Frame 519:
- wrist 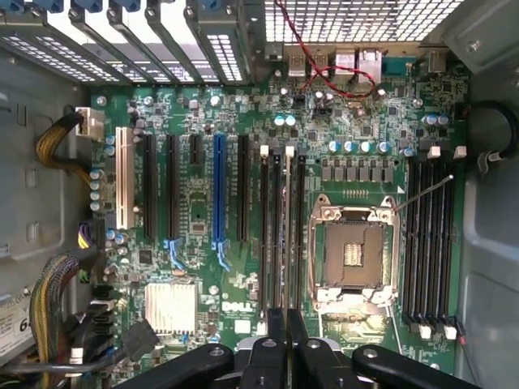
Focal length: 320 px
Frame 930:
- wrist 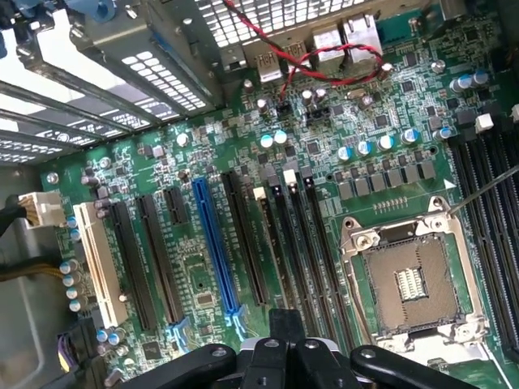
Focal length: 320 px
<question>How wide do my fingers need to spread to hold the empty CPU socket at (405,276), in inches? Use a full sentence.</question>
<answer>A grasp on the empty CPU socket at (405,276) requires a jaw opening of about 1.9 inches.</answer>
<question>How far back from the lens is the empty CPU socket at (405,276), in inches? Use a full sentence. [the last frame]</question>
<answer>The scene depth at the empty CPU socket at (405,276) is 8.1 inches.</answer>
